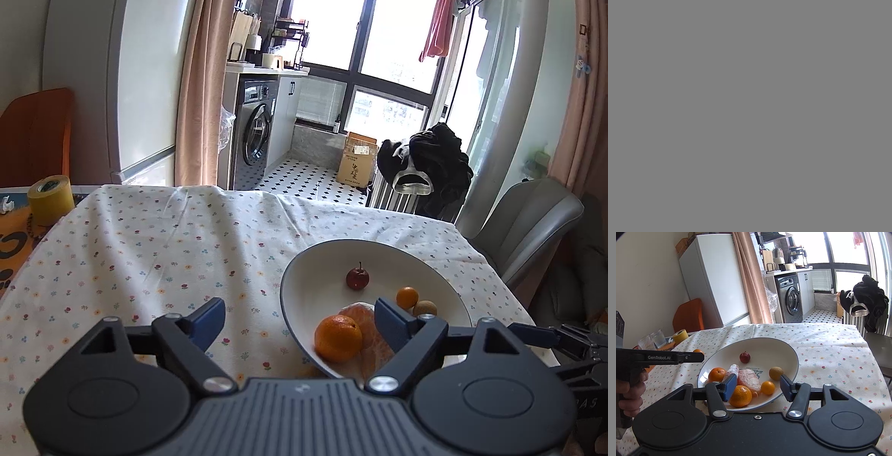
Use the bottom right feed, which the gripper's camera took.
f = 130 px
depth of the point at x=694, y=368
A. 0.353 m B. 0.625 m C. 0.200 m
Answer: A
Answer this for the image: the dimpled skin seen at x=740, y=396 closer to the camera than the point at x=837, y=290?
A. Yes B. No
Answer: A
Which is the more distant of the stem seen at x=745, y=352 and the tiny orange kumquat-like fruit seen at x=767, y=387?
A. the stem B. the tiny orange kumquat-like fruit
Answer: A
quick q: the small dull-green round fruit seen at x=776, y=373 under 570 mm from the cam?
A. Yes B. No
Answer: A
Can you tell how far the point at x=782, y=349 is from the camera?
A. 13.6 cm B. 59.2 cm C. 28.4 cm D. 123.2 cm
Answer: C
